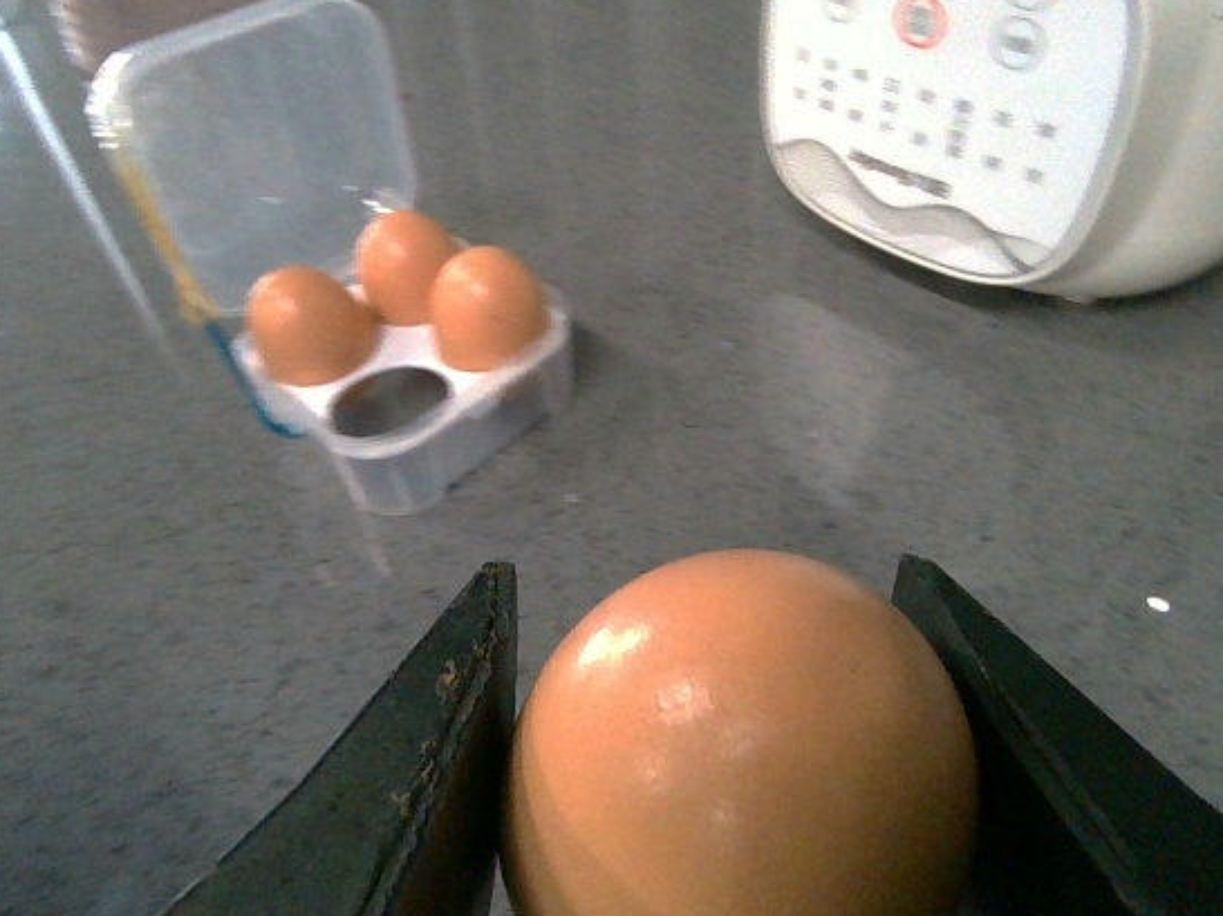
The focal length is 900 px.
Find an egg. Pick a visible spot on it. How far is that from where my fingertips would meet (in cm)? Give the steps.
Where the fingertips would meet: at (685, 594), depth ≈ 10.0 cm
Egg: at (744, 740), depth ≈ 6.9 cm
Forward = object depth − fingertip depth = 6.9 − 10.0 = -3.1 cm
Right of the fingertips ≈ 0.2 cm
Down from the fingertips ≈ 0.5 cm
Total distance = √(forward² + right² + down²) = √((-3.1)² + 0.2² + 0.5²) = 3.1 cm
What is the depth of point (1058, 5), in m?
0.27
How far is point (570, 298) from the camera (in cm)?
39.6
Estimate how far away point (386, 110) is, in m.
0.34
